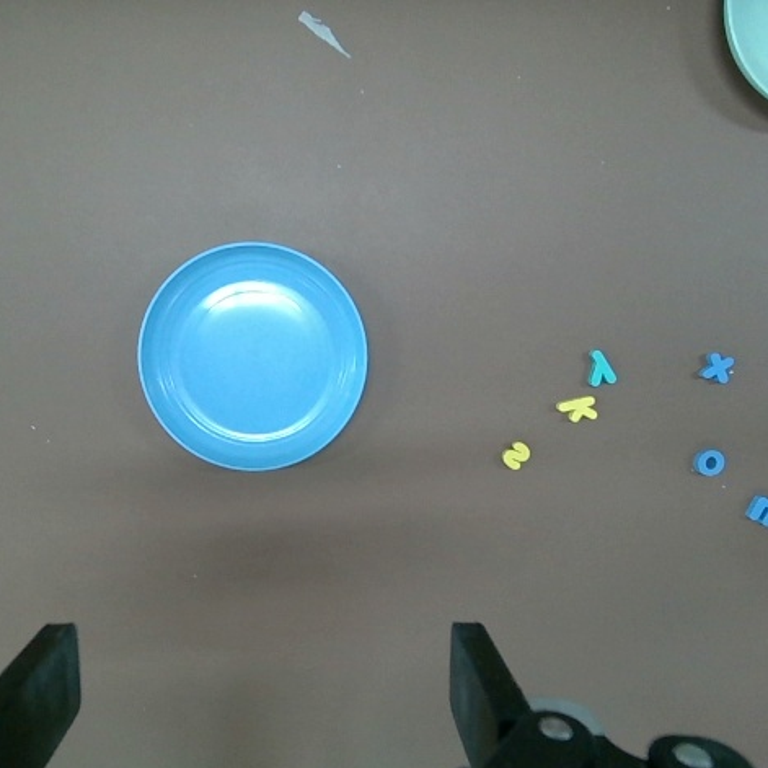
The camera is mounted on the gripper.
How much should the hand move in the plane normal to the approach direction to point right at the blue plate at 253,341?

Left: 3.7 centimeters, up: 7.8 centimeters.

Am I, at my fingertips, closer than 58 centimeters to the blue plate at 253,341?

Yep.

